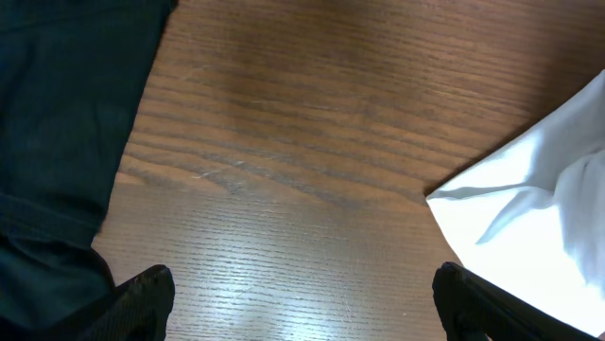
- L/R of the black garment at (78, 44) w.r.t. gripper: left
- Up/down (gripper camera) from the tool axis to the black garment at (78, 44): up
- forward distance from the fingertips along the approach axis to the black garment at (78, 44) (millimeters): 149
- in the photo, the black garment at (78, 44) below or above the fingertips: above
